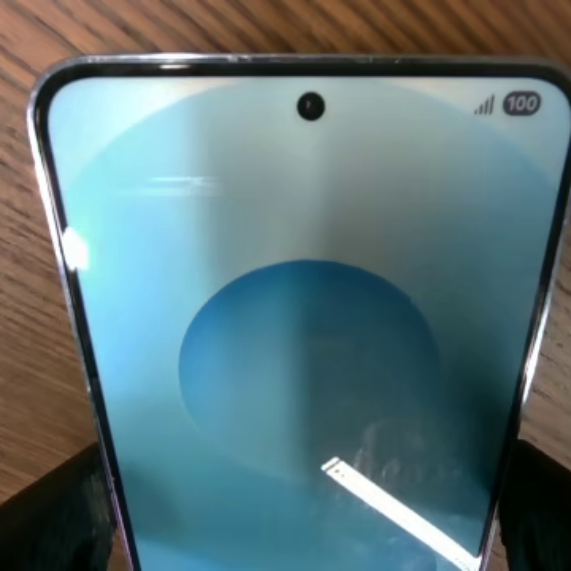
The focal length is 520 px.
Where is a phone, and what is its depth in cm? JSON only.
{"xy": [306, 205], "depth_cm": 6.8}
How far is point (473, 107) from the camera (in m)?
0.064
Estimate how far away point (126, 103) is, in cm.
6.3
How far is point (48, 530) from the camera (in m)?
0.069
